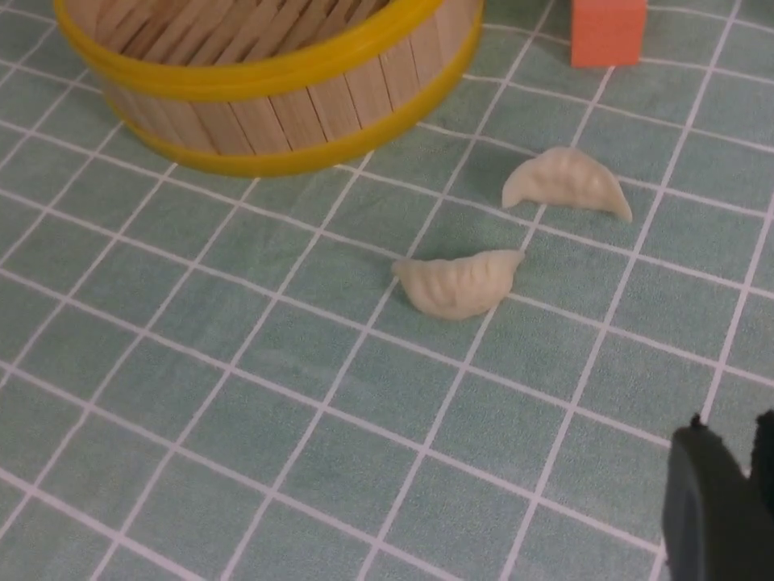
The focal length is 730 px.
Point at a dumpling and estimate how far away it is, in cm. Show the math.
Pixel: (459, 287)
Opposite edges: (405, 292), (513, 281)
Span in the image = √((513 - 405)² + (292 - 281)²) = 109 px
Actual span ≈ 4.7 cm
Depth = focal length × actual span / span in the image = 730 × 4.7 / 109 = 31.5 cm
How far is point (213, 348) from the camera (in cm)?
33.3
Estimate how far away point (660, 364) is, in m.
0.303
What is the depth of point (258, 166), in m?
0.375
